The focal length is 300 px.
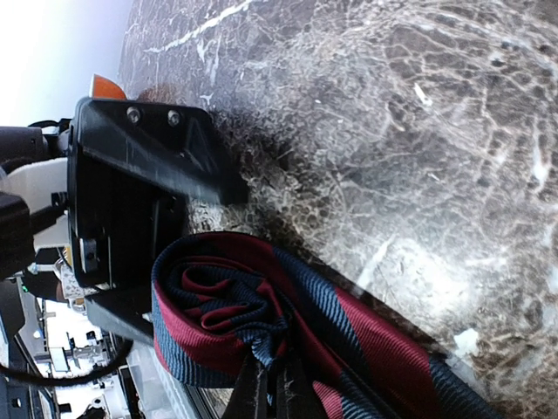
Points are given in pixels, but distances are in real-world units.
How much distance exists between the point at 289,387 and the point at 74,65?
68.6cm

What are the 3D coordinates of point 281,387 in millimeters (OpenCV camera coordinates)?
(3, 48, 72)

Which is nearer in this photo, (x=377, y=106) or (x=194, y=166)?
(x=377, y=106)

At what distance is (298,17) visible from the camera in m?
0.09

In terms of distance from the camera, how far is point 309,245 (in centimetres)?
9.4

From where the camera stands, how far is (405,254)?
0.219 ft

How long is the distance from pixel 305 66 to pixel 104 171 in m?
0.10

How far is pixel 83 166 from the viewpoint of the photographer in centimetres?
11.5

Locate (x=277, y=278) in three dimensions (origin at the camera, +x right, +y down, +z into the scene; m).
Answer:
(0.002, 0.023, 0.099)

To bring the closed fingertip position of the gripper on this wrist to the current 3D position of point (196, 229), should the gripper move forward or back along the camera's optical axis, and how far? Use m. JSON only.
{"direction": "forward", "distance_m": 0.075}

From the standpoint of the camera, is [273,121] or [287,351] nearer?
[287,351]

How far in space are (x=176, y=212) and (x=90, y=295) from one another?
0.07m

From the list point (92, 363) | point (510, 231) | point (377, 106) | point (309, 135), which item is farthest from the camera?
point (92, 363)

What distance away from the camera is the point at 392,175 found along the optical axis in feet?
0.23

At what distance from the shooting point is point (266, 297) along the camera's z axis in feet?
0.31

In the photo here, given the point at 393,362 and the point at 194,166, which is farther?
the point at 194,166

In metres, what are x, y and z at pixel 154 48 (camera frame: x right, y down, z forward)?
(-0.116, -0.161, 0.253)

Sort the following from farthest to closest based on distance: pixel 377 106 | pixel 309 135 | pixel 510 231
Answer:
pixel 309 135 > pixel 377 106 > pixel 510 231

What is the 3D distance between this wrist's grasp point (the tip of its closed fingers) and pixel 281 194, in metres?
0.06

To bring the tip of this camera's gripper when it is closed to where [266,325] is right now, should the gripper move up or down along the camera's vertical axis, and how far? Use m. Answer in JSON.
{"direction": "up", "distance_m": 0.018}

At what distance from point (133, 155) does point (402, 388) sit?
11.1 centimetres

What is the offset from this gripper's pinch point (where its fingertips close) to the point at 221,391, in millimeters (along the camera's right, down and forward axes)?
(-31, 62, 69)

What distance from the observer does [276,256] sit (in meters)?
0.10

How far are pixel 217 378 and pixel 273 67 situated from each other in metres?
0.11

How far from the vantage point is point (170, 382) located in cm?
25.7

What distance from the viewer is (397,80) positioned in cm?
6.5

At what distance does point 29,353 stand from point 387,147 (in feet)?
13.09
